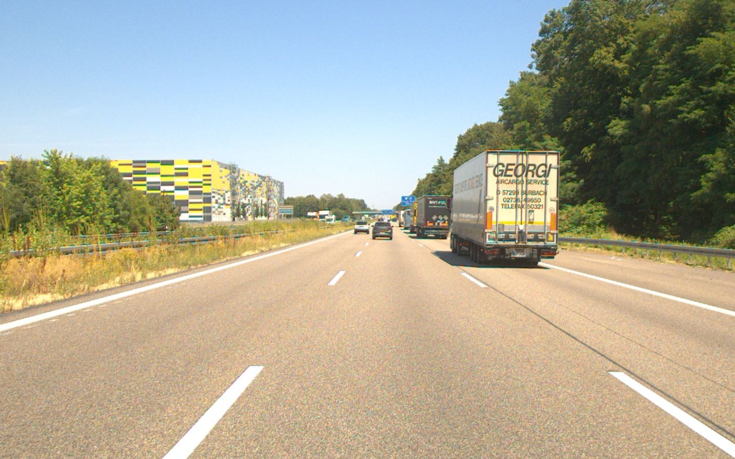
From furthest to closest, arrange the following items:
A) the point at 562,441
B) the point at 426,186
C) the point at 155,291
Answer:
the point at 426,186 → the point at 155,291 → the point at 562,441

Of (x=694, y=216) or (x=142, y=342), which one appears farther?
(x=694, y=216)

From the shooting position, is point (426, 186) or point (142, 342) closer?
point (142, 342)

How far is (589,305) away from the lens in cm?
1581

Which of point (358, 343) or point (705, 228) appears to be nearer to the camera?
point (358, 343)

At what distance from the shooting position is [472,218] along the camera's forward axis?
1363 inches

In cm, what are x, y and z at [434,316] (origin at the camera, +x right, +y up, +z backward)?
(108, -134, -1378)

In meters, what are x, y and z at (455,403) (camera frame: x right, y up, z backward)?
(0.74, -1.39, -7.14)

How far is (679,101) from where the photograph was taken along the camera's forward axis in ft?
225

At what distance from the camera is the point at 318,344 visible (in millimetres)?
10535

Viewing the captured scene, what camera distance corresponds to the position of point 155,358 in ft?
30.8

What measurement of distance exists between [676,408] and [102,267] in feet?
53.8

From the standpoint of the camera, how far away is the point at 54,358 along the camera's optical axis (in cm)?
933

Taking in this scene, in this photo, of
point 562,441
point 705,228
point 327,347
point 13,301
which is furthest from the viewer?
point 705,228

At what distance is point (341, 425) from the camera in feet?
21.0

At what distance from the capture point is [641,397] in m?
7.46

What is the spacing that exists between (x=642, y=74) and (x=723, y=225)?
18.1m

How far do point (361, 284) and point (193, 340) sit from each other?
971cm

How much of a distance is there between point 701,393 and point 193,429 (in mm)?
4429

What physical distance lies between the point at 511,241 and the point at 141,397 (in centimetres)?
2265

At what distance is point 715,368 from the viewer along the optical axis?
29.4 feet

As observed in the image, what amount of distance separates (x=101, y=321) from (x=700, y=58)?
2555 inches

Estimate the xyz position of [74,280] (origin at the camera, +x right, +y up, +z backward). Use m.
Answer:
(-6.41, -1.07, -19.04)
